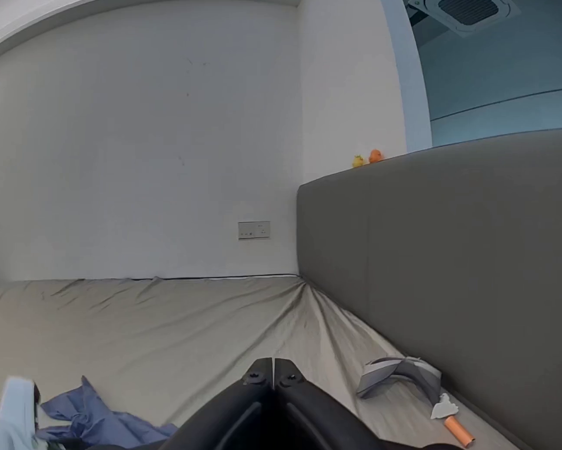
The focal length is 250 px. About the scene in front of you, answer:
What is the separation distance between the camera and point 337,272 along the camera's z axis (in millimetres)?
879

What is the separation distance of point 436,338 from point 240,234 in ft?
3.576

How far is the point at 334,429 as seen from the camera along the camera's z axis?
5.2cm

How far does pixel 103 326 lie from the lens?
631 millimetres

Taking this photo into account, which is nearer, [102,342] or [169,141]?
[102,342]

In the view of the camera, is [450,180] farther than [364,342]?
No

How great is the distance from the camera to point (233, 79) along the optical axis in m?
1.271

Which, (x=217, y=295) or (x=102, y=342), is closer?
(x=102, y=342)

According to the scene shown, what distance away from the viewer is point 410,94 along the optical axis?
1.975 feet

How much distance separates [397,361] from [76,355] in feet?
2.555

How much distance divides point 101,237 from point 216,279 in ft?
2.328

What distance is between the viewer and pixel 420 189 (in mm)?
475

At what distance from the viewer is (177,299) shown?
36.33 inches

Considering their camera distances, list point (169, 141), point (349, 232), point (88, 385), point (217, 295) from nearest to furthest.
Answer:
1. point (88, 385)
2. point (349, 232)
3. point (217, 295)
4. point (169, 141)

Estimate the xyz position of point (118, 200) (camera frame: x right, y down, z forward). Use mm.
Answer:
(-881, -160, 1156)

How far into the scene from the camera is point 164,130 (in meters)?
1.201

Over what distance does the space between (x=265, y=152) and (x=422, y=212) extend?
3.353ft

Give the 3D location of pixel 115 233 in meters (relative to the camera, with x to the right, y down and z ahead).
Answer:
(-0.904, 0.023, 1.161)

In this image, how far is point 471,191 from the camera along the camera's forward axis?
1.138ft

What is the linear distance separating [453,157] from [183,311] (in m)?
0.911

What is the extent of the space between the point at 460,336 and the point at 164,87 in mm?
1626

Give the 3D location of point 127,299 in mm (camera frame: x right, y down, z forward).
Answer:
(-655, 301, 883)

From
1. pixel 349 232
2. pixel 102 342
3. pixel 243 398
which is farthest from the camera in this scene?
pixel 349 232
